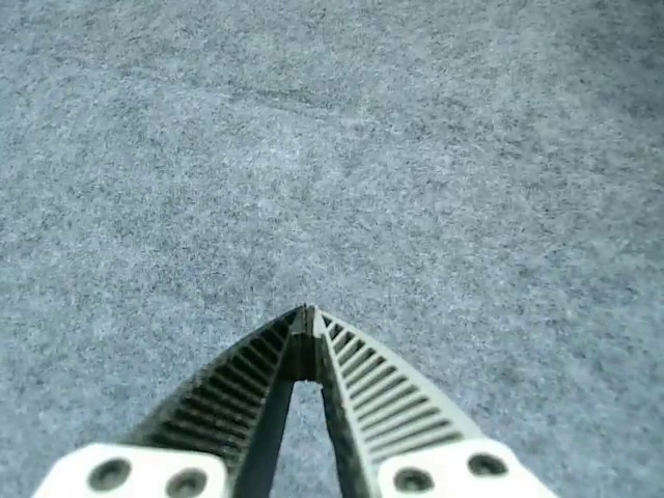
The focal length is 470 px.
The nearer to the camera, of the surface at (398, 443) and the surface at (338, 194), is the surface at (398, 443).
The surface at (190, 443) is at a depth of 8.3 cm.
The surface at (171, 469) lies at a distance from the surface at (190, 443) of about 0.9 cm.
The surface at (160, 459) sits 7.6 cm from the camera.
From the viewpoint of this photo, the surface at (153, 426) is 8.6 cm away.
